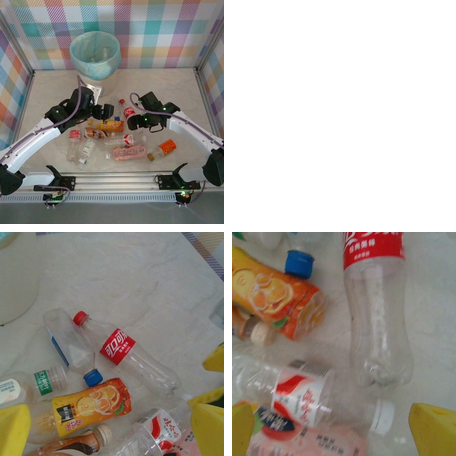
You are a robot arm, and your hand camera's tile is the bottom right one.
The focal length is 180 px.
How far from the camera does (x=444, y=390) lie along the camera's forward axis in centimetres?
21.4

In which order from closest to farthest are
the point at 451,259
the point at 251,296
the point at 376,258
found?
the point at 376,258 → the point at 251,296 → the point at 451,259

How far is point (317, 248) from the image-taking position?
0.744ft

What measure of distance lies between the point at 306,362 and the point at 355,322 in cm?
7.3

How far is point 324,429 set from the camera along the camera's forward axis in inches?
7.79

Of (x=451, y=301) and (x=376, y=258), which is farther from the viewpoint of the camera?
(x=451, y=301)

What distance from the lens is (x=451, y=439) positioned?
0.218ft

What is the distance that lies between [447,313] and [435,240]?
0.261 ft

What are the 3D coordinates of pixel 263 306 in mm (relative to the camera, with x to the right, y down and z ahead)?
(-82, -38, 179)

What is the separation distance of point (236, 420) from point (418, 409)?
81mm

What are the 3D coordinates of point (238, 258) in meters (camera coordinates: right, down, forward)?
(-0.114, -0.093, 0.188)

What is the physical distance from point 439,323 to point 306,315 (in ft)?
0.478

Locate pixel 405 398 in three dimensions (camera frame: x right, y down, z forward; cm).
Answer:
(7.1, 6.4, 22.1)

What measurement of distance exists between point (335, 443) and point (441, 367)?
0.142 m

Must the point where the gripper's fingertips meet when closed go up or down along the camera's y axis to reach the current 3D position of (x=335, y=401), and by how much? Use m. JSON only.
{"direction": "down", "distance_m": 0.027}

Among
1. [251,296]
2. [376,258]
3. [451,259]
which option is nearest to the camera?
[376,258]

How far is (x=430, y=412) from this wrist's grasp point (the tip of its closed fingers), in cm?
4.5

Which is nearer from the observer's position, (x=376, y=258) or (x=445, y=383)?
(x=376, y=258)

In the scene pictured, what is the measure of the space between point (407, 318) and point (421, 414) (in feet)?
0.486

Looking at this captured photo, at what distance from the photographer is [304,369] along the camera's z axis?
7.47 inches

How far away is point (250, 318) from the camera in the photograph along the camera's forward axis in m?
0.215

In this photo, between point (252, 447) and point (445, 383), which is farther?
point (445, 383)

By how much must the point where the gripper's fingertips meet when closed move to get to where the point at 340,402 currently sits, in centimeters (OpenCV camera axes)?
(0.3, 2.9, 11.0)

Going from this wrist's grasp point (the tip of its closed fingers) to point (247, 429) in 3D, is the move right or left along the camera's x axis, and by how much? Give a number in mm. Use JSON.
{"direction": "left", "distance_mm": 39}

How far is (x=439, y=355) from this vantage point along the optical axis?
212mm

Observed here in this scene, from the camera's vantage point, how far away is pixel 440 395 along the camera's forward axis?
0.214m

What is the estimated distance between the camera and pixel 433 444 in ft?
0.252
